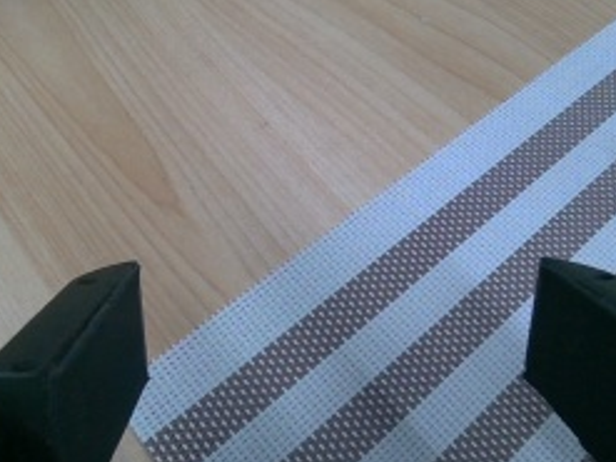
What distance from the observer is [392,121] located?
172mm

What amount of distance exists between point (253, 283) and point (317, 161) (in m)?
0.044

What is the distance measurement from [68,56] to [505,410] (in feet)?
0.542

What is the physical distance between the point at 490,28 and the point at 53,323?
180 mm

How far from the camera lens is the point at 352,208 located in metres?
0.155

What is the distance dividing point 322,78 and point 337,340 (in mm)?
88

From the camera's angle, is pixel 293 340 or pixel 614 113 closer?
pixel 293 340

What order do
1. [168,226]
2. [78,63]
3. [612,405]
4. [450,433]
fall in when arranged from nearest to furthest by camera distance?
[612,405], [450,433], [168,226], [78,63]

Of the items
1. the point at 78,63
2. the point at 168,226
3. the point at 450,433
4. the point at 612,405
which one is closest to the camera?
the point at 612,405

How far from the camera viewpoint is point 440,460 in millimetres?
123

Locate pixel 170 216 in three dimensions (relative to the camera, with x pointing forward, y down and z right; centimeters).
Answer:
(14.9, -0.4, -3.8)

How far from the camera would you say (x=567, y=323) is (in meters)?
0.086

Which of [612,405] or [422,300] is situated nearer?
[612,405]

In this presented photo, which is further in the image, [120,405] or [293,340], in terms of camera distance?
[293,340]

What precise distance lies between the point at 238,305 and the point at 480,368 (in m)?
0.063

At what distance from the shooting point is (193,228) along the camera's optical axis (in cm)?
14.7

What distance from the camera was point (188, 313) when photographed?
136 mm

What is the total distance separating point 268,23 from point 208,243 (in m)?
0.087

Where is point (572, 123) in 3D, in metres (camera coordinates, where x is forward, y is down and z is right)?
(0.178, -0.034, 0.085)

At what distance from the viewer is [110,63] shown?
0.569 ft

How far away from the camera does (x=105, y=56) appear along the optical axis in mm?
175

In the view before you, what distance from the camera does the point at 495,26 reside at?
0.198 meters

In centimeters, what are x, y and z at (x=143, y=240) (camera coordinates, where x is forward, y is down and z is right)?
(14.4, 0.3, -4.4)
